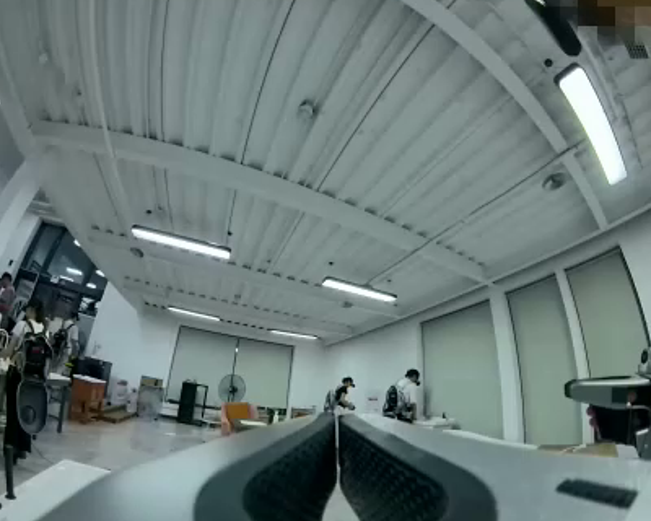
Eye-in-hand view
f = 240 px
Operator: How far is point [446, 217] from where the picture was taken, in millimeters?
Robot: About 2534 millimeters.
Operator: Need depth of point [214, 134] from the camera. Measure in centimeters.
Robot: 187.0 centimeters.
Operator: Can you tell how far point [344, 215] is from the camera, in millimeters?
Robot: About 2409 millimeters from the camera.
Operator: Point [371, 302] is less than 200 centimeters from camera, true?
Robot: No
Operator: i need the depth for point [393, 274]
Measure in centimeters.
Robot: Depth: 362.3 centimeters.
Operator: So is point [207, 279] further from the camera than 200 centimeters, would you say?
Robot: Yes
